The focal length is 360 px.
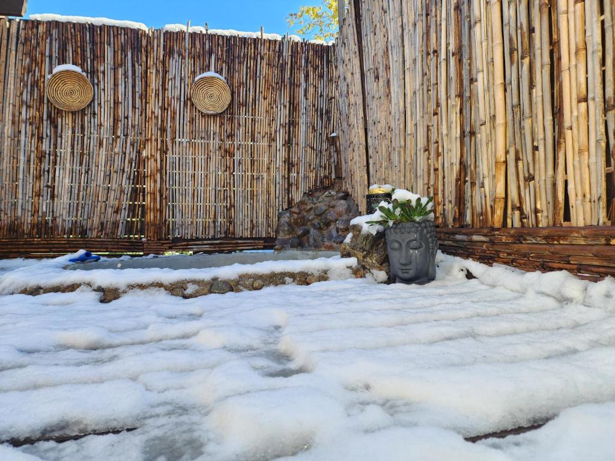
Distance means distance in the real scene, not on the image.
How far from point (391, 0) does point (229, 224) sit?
340 centimetres

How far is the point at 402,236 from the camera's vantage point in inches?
85.7

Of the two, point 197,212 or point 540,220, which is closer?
point 540,220

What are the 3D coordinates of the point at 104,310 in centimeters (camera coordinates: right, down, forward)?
(-100, 39, 179)

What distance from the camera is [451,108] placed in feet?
8.20

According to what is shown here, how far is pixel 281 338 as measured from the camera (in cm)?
125

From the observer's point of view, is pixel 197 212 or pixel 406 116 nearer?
pixel 406 116

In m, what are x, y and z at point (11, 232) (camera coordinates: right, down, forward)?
(-3.90, 0.03, 4.79)

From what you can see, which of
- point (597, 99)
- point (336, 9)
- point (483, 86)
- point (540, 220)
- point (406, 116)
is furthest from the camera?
point (336, 9)

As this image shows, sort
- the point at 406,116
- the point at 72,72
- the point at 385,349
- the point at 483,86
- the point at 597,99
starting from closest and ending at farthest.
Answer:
the point at 385,349 < the point at 597,99 < the point at 483,86 < the point at 406,116 < the point at 72,72

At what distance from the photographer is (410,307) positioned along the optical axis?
160 cm

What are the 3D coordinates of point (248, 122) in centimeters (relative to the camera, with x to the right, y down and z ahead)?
(-88, -160, 538)

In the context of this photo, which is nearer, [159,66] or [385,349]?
[385,349]

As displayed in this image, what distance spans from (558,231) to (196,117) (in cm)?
478

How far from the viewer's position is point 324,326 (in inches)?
53.1

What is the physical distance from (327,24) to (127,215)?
26.3ft

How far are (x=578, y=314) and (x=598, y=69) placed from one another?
102 centimetres

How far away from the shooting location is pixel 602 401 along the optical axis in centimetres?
79

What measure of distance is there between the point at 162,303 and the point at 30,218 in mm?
4167

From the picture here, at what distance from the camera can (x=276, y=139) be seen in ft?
17.9

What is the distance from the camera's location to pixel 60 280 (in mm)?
2127

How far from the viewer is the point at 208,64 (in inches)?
207

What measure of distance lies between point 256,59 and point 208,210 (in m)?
2.34
